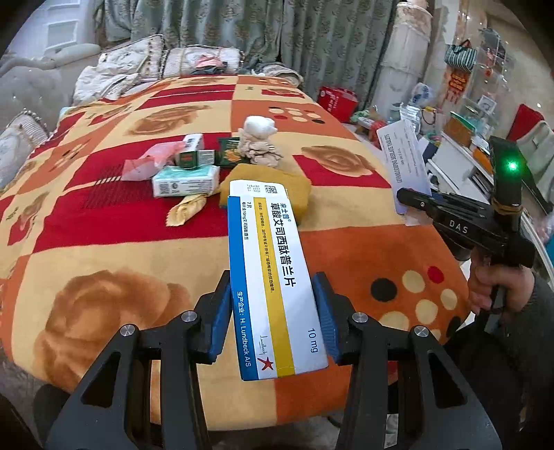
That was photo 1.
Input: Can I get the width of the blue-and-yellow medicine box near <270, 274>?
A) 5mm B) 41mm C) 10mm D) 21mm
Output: B
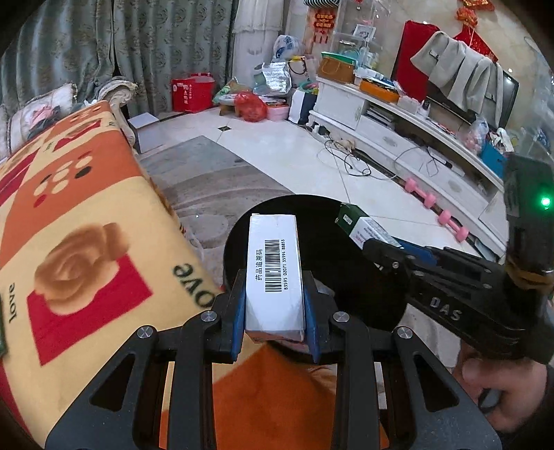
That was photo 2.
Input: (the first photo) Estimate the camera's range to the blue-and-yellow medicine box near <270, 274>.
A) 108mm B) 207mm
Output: A
